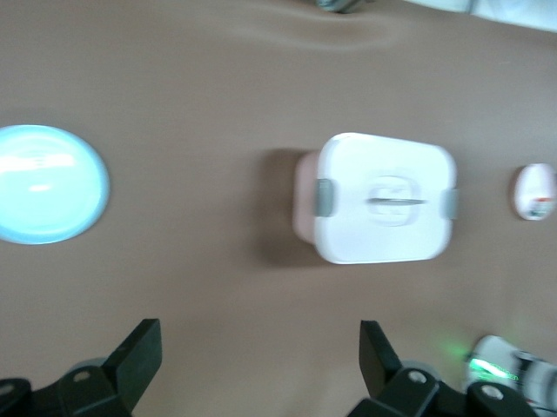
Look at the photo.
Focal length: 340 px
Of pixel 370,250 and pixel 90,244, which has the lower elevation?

pixel 90,244

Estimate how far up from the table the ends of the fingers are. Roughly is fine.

about 50 cm

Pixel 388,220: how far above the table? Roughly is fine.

about 15 cm

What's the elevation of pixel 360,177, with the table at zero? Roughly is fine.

about 15 cm

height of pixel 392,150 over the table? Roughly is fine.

about 15 cm

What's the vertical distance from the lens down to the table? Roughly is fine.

about 65 cm

